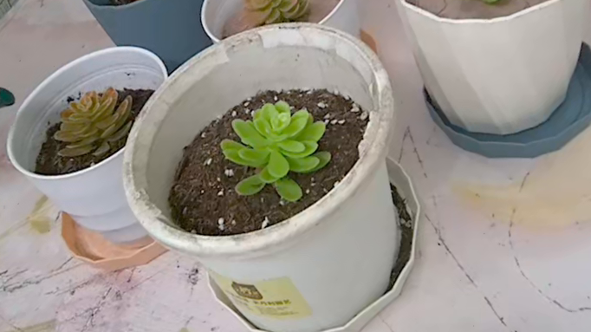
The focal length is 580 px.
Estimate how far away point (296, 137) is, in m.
0.352
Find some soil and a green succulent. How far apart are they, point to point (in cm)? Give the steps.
Soil: pixel (209, 206), depth ≈ 35.8 cm
Green succulent: pixel (278, 138), depth ≈ 34.8 cm
Gap across the image ≈ 5.8 cm
Depth gap = 35.8 - 34.8 = 1.0 cm
Distance = sqrt(gap across the image^2 + depth gap^2) = sqrt(5.8^2 + 1.0^2) = 5.9 cm
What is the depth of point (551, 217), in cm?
40.6
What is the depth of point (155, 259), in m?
0.486
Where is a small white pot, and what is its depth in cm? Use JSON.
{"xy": [87, 192], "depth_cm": 41.4}
